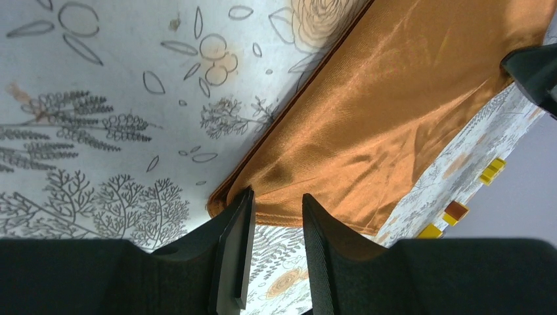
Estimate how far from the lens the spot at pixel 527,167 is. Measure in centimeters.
66.2
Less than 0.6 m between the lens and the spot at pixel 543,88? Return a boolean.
true
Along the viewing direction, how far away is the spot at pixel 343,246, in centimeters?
7.6
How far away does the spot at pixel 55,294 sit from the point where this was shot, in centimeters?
3.1
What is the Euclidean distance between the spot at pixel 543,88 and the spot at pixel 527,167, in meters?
0.525
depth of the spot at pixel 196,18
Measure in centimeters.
8.5
